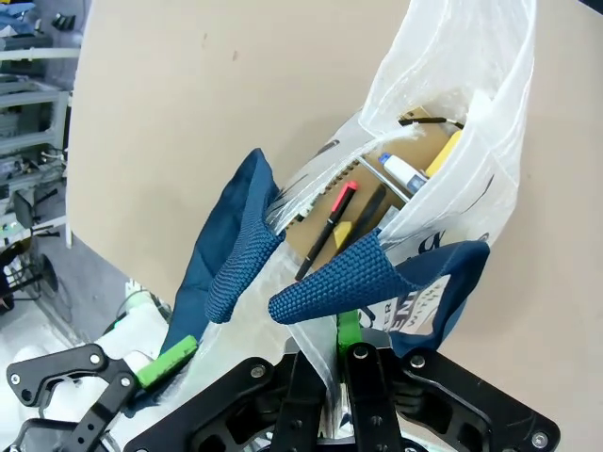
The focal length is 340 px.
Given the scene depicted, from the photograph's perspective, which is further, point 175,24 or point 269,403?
point 175,24

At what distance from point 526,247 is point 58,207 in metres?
2.501

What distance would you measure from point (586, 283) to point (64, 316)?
3.258 m

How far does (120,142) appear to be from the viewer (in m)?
0.479

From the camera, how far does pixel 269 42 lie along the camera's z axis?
0.346m

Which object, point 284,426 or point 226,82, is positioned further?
point 226,82

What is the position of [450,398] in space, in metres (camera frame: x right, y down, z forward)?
(0.042, 0.047, 0.081)

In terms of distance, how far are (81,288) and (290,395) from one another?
2591 mm

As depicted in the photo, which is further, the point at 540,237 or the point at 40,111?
the point at 40,111

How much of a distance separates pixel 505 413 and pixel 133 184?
0.542m

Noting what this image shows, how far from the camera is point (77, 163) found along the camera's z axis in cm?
54.4

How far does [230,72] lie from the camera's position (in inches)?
14.76

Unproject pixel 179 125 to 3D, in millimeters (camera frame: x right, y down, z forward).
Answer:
(-166, -143, 424)

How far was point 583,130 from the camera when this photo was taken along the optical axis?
0.243 meters

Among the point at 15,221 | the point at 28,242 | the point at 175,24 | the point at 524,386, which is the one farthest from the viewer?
the point at 28,242

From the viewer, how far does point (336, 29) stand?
31.4cm

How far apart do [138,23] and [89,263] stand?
1.982 meters

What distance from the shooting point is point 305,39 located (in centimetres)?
33.0

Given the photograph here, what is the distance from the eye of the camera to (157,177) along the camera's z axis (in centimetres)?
46.3

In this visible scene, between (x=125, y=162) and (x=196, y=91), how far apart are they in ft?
0.596

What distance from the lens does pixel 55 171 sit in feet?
5.363

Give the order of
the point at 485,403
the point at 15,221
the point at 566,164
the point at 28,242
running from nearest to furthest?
the point at 485,403, the point at 566,164, the point at 15,221, the point at 28,242

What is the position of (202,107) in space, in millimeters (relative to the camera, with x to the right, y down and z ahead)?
(-128, -159, 403)
